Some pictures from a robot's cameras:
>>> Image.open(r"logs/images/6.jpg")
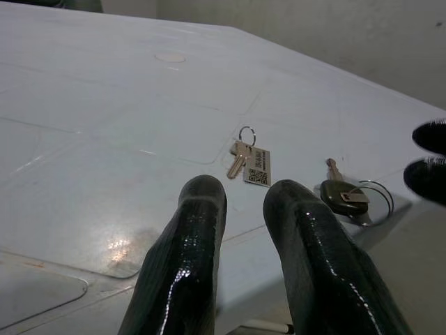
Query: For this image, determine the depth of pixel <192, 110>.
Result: About 11.5 in
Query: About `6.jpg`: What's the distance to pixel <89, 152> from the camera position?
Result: About 8.0 in
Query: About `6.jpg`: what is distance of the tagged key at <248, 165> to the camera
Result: About 8.9 in
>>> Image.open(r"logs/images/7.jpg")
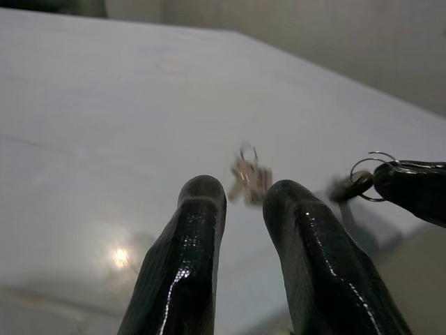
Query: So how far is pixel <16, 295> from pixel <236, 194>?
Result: About 5.5 in
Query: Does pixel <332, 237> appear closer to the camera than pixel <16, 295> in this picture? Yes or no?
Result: Yes
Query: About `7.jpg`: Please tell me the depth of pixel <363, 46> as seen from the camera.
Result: About 33.8 in
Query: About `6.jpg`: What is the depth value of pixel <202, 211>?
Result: About 2.9 in
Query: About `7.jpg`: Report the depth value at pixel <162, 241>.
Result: About 2.6 in
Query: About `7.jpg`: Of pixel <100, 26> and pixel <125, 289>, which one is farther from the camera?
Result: Pixel <100, 26>
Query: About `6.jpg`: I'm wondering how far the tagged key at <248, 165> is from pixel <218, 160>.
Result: About 0.9 in
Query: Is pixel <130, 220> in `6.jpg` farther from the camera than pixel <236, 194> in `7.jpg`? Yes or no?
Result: No
